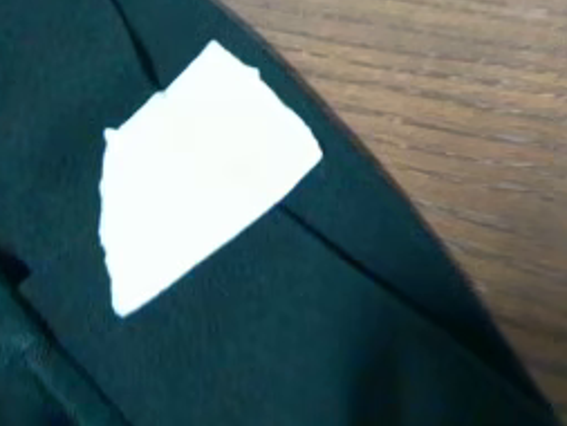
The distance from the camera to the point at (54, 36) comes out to 206 mm.
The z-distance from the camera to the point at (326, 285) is 155 mm.
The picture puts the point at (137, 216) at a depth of 175 mm.
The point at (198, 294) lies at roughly 162 mm from the camera.
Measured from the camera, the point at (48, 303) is 170 mm away.
